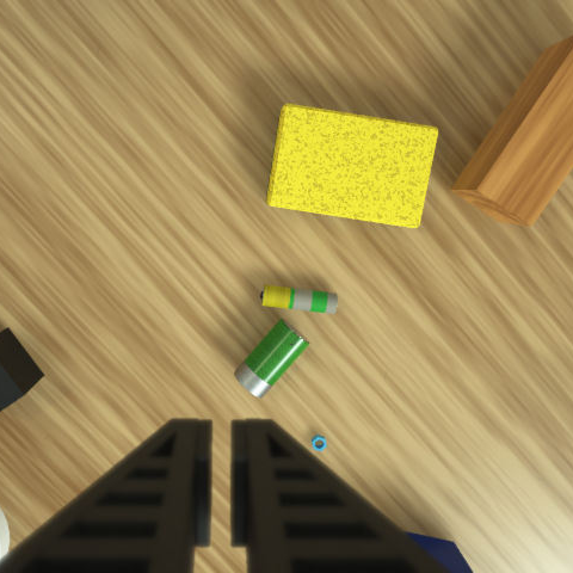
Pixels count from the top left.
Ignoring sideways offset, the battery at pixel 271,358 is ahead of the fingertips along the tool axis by 27.7 centimetres.
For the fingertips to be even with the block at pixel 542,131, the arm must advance 26.3 centimetres.
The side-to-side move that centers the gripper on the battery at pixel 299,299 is 5.0 centimetres right.
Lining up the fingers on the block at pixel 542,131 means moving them 18.8 centimetres right and 6.9 centimetres up.
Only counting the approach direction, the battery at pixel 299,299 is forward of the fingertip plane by 29.0 centimetres.
